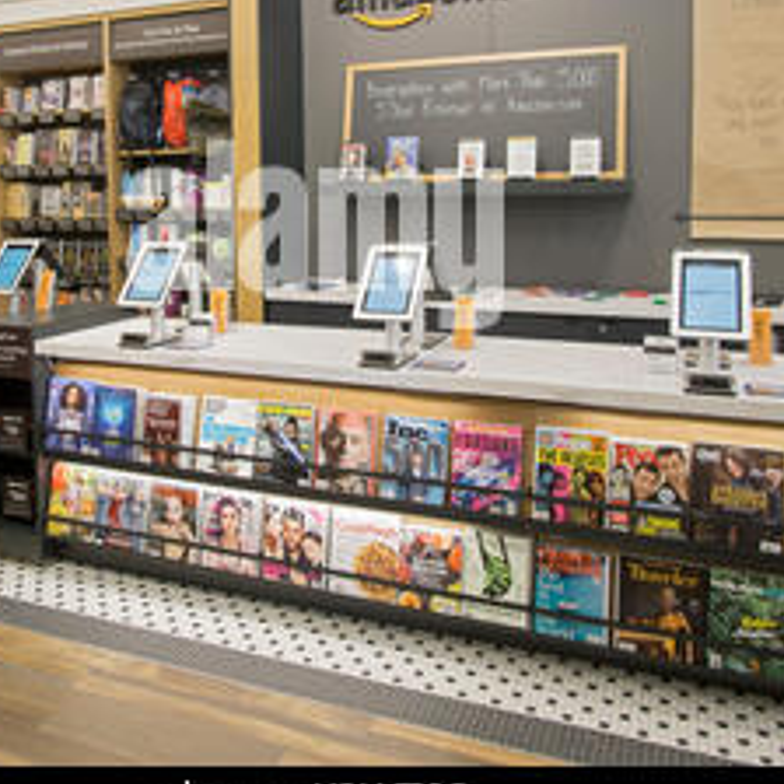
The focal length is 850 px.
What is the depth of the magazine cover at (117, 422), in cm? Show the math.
Edges: (116, 386), (111, 459)
Physical size ≈ 27.9 cm
Apparent size = √((116 - 111)² + (459 - 386)²) = 73 px
Depth = focal length · physical size / apparent size = 850 · 27.9 / 73 = 324.9 cm
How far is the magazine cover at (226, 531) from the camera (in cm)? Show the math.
Edges: (229, 488), (229, 572)
Physical size ≈ 30.0 cm
Apparent size = 572 - 488 = 84 px
Depth = focal length · physical size / apparent size = 850 · 30.0 / 84 = 303.6 cm
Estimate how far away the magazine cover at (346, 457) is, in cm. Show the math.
Edges: (346, 411), (346, 494)
Physical size ≈ 27.6 cm
Apparent size = 494 - 411 = 83 px
Depth = focal length · physical size / apparent size = 850 · 27.6 / 83 = 282.7 cm
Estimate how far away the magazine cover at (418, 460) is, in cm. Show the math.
Edges: (416, 416), (416, 502)
Physical size ≈ 27.5 cm
Apparent size = 502 - 416 = 86 px
Depth = focal length · physical size / apparent size = 850 · 27.5 / 86 = 271.8 cm
